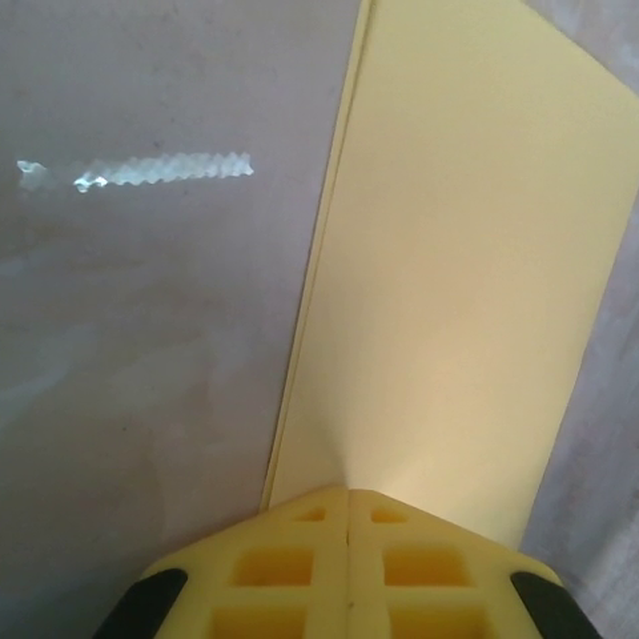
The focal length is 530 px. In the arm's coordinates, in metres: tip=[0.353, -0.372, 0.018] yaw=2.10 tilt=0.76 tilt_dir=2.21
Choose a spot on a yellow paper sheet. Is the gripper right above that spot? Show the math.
Yellow paper sheet: at (490, 149)
Going straight down, the gripper lands at: (342, 510)
Gap right in the picture ≈ 0.036 m
Gap up in the picture ≈ 0.061 m
Picture right, in the arm's axes = (cos(yaw), sin(yaw)) = (cos(2.10), sin(2.10)) = (-0.505, 0.863)
Picture up, in the arm's axes = (-sin(yaw), cos(yaw)) = (-0.863, -0.505)
Move = gap right * picture right + gap up * picture up = 0.036 * (-0.505, 0.863) + 0.061 * (-0.863, -0.505) = (-0.071, 0.000) m
Goal = tip + move = (0.353, -0.372) + (-0.071, 0.000) = (0.282, -0.372) m
Length of the move = sqrt((-0.071)^2 + 0.000^2) = 0.071 m
Lined up (within 0.02 m)? 0.071 >= 0.02, so no
